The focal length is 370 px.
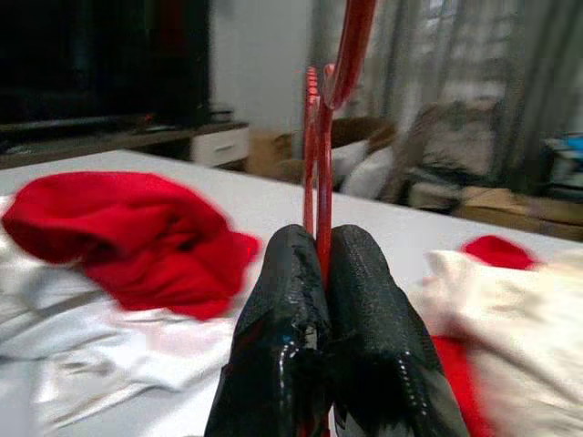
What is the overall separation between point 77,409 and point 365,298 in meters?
0.257

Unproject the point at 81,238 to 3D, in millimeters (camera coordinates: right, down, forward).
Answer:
(-152, 19, 267)

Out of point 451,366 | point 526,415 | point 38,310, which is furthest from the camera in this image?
point 38,310

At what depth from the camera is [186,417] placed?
0.821 feet

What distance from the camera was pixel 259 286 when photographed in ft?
0.231

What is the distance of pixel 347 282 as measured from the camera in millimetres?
71

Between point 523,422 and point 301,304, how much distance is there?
16.2 centimetres

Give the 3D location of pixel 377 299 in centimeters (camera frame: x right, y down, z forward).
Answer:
(1.5, 1.5, 6.5)

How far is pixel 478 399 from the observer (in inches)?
7.33

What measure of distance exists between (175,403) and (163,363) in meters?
0.028

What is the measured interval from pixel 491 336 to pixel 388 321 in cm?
18.3

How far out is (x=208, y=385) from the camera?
27.7 centimetres

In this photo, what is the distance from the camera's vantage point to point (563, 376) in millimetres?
176

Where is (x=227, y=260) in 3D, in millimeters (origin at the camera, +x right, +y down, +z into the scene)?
(-56, 42, 328)

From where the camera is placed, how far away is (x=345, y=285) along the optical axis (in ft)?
0.231

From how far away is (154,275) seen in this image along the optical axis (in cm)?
29.2

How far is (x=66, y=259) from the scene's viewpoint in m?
0.272

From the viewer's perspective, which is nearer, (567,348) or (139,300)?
(567,348)

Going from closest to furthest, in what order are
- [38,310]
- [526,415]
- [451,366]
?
1. [526,415]
2. [451,366]
3. [38,310]

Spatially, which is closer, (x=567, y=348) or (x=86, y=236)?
(x=567, y=348)

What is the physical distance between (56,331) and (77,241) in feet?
0.213

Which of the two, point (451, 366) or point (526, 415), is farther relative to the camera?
point (451, 366)

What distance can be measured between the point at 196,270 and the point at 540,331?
245 millimetres
